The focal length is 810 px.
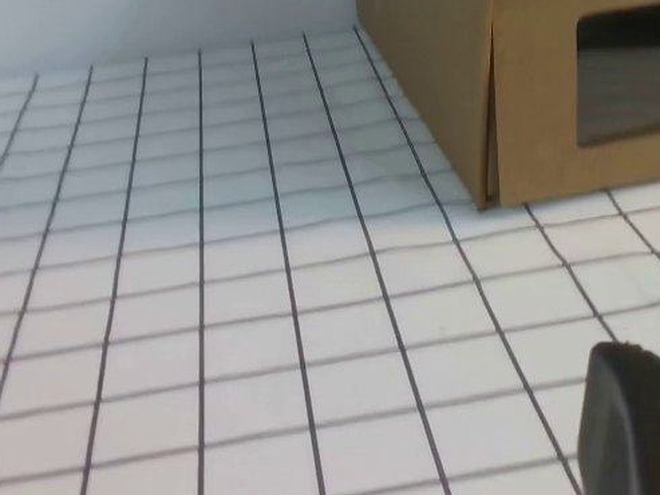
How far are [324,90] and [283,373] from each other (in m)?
0.318

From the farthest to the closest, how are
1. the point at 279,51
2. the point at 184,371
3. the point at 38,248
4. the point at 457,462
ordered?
1. the point at 279,51
2. the point at 38,248
3. the point at 184,371
4. the point at 457,462

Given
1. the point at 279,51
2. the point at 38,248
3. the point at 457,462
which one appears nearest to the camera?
the point at 457,462

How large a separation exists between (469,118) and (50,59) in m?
0.442

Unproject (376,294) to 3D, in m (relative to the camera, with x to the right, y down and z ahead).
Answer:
(0.024, 0.025, 0.421)

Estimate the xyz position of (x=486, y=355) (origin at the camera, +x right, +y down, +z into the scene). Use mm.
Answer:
(72, 50, 376)

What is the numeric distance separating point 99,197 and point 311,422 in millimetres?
255

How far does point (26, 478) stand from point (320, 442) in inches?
4.84

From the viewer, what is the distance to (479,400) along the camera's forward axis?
353mm

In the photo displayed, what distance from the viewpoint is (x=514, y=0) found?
0.400m

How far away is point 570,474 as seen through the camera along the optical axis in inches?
12.45

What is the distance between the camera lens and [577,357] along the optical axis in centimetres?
36.8

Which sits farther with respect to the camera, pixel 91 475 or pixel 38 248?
pixel 38 248

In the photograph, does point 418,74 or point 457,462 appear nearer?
point 457,462

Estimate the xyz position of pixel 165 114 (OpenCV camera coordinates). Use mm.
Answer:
(-128, -103, 633)

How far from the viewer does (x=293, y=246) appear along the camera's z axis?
0.465 meters

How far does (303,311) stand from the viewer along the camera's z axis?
41.6cm

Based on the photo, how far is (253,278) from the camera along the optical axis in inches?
17.49

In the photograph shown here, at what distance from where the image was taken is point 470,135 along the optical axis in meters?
0.464

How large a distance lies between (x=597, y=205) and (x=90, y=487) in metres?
0.307

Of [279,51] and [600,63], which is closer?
[600,63]

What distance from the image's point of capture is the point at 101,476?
0.342m

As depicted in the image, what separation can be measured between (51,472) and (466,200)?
0.271 m
